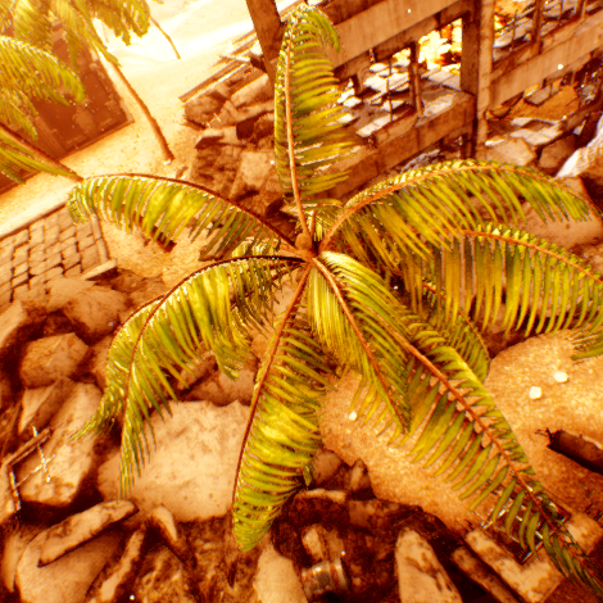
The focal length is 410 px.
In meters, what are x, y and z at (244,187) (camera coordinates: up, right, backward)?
(4.52, -2.30, -15.75)

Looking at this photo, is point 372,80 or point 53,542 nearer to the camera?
point 53,542

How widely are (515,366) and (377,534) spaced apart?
194 inches

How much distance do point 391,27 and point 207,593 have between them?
38.6 feet

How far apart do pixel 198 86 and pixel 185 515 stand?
1074 inches

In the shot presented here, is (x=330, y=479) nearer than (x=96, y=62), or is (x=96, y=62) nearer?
(x=330, y=479)

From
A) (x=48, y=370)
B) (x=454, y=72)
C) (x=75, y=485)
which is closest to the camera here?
(x=75, y=485)

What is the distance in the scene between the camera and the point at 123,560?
8536 mm

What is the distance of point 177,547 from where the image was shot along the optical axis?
8530 millimetres

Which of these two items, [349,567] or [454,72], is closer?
[349,567]

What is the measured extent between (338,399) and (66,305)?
343 inches

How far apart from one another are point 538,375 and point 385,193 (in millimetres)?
8201

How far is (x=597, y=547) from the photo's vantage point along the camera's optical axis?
821cm

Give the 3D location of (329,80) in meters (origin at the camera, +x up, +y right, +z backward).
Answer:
(2.35, 0.28, -4.19)

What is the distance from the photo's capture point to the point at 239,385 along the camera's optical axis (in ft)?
38.0

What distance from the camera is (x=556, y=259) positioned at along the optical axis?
4.24 m

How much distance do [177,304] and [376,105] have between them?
10039mm

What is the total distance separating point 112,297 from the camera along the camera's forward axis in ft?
44.2

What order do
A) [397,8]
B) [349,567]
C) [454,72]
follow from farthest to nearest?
[454,72], [349,567], [397,8]

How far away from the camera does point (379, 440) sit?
1038 centimetres

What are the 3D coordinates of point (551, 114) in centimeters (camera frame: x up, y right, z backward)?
(647, 852, -1422)

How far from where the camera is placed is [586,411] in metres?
9.13

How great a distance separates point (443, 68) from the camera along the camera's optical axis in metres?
17.5
